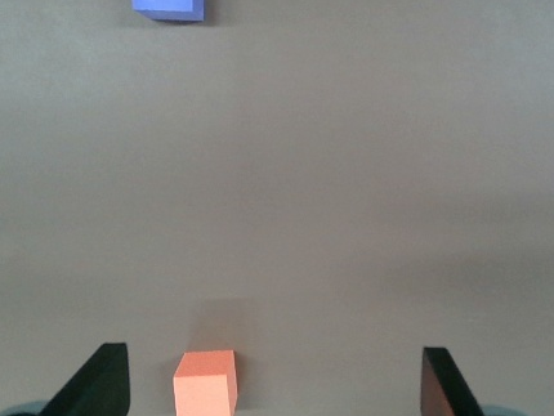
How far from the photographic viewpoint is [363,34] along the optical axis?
0.540m

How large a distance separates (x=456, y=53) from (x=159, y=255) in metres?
0.417

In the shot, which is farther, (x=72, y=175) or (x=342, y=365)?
(x=342, y=365)

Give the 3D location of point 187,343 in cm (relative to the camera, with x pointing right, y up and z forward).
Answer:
(-10.8, -16.4, 62.9)

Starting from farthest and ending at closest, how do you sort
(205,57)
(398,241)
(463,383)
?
(398,241)
(205,57)
(463,383)

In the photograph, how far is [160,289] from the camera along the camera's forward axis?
614 mm

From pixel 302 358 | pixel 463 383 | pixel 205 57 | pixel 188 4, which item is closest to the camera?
pixel 463 383

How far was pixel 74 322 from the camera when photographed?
62.7cm

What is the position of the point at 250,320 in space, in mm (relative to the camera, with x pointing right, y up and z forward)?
(-31, -135, 619)

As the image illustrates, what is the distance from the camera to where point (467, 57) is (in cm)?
54.0

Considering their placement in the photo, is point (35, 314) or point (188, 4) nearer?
point (188, 4)

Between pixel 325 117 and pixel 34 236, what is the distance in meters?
0.367

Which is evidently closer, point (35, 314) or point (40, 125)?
point (40, 125)

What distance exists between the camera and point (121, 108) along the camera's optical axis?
56.8cm

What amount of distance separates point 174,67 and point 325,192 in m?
0.221

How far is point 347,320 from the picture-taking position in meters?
0.615

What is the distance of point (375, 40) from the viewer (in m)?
0.541

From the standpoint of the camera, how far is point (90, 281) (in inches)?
24.21

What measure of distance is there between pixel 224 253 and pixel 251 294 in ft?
0.198

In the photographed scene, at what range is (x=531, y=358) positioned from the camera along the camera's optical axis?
24.32 inches

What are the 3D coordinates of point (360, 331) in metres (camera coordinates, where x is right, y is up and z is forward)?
(0.103, -0.151, 0.618)

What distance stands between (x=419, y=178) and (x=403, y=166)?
0.076 feet

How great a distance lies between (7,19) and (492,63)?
542 mm
